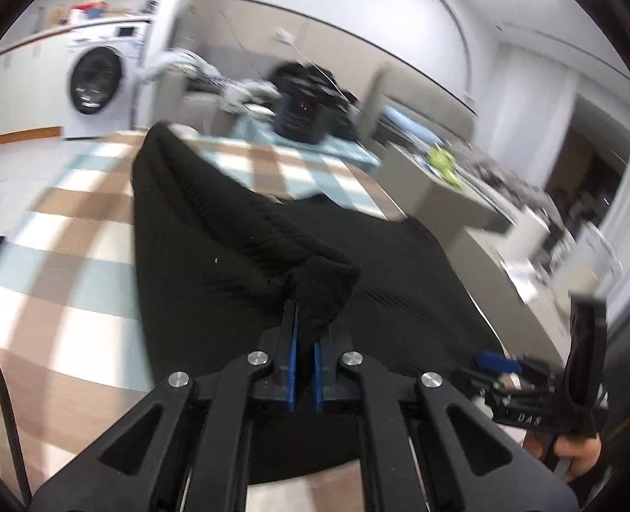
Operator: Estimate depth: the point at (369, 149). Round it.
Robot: 98 inches.
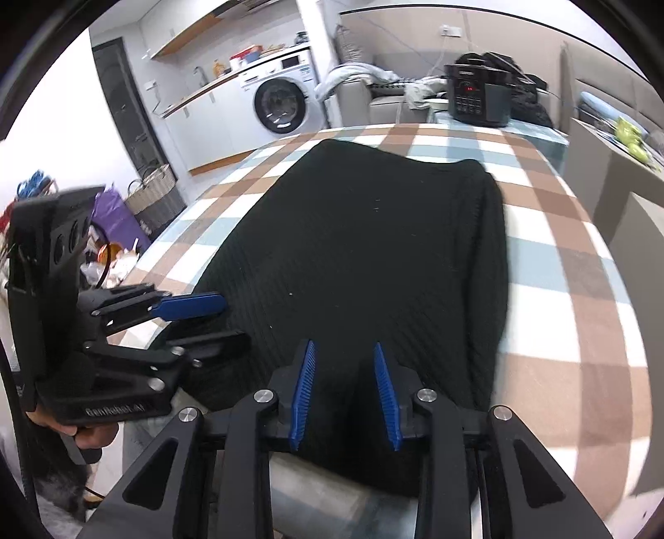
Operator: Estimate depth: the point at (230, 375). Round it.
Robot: 6 inches.
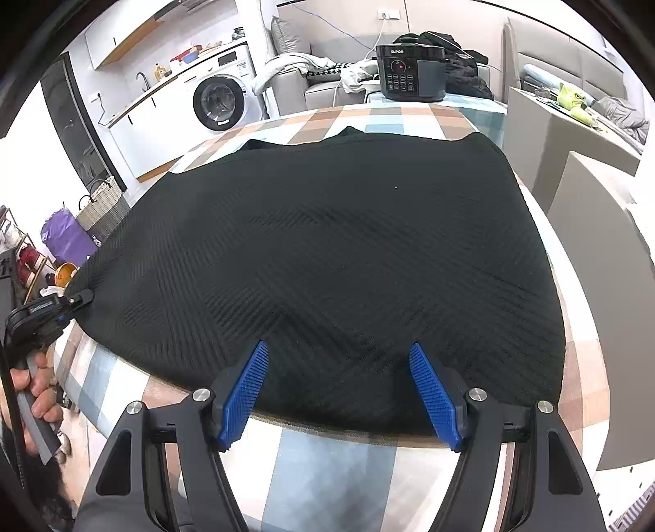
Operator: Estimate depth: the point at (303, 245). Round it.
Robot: 7 inches.
